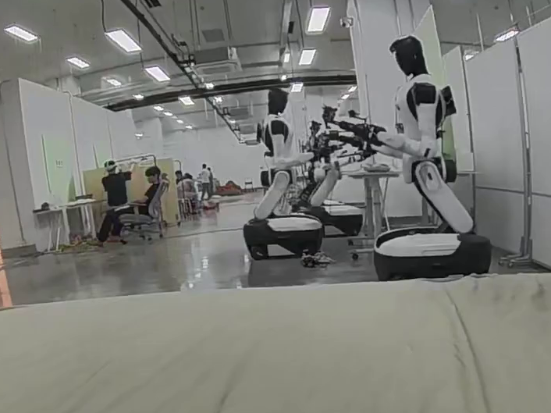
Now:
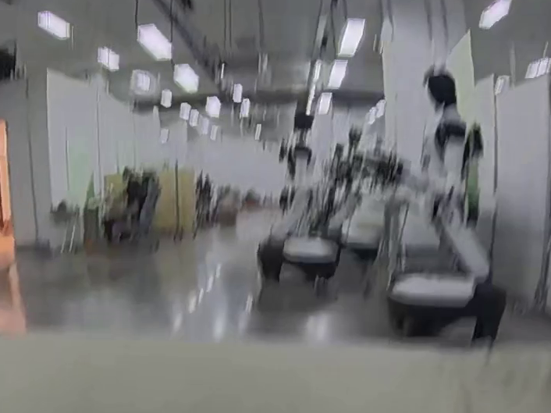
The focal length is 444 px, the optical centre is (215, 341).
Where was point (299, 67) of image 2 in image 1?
[268, 54]
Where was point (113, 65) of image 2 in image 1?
[83, 68]
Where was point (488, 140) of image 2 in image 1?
[461, 104]
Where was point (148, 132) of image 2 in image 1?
[124, 129]
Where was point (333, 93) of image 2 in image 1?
[304, 77]
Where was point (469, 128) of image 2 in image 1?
[439, 90]
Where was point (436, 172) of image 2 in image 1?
[411, 135]
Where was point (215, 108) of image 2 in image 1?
[187, 101]
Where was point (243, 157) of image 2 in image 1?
[221, 145]
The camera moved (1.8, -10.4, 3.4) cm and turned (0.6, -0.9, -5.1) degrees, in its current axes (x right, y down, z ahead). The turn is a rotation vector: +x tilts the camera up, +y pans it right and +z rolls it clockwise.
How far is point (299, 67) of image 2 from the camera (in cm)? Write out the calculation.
In image 1: (268, 54)
Lens distortion: too large to triangulate
Estimated depth ≈ 698.4 cm
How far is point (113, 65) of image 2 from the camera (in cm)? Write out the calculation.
In image 1: (83, 68)
Lens distortion: too large to triangulate
Estimated depth ≈ 697.1 cm
